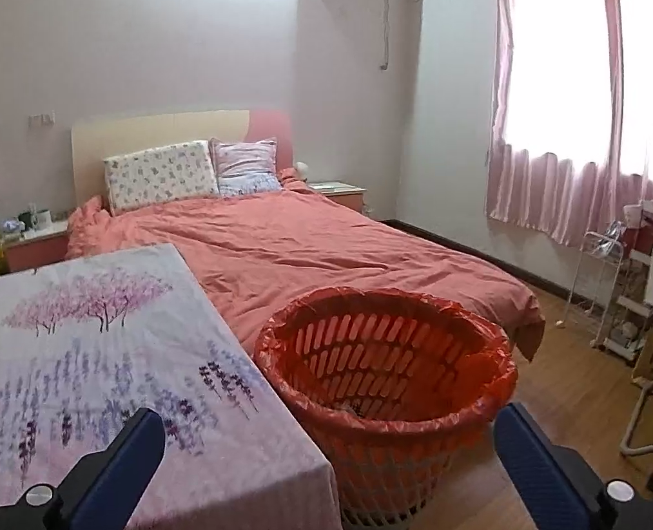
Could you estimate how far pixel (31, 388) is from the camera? approx. 30 cm
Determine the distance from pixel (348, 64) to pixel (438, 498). approx. 293 cm
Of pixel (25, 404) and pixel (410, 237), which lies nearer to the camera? pixel (25, 404)
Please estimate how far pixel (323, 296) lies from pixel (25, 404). approx. 38 cm
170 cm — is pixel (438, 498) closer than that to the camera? yes
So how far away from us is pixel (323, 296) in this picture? approx. 52 cm
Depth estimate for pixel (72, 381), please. approx. 31 cm
